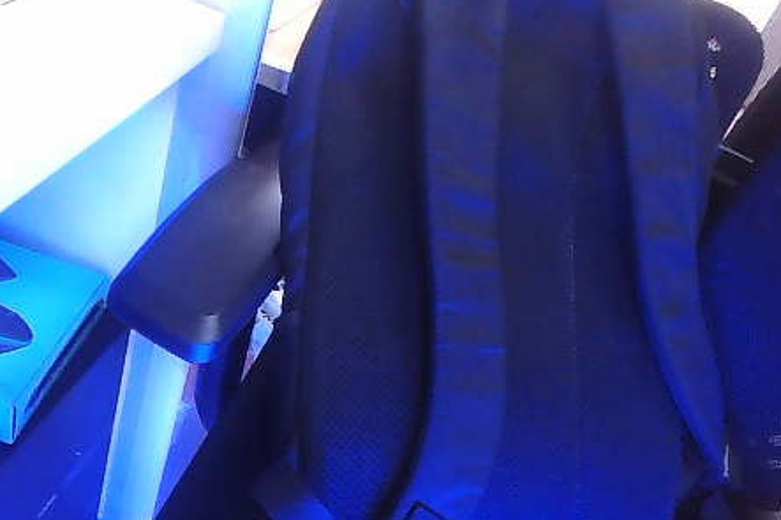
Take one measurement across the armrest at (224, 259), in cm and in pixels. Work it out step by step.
True span ≈ 7.9 cm
Opposite edges: (176, 211), (262, 297)
Span in pixels = sqrt((262 - 176)^2 + (297 - 211)^2) = 122 px
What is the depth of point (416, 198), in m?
0.50
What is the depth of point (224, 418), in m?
0.61
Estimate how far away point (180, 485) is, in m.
0.56
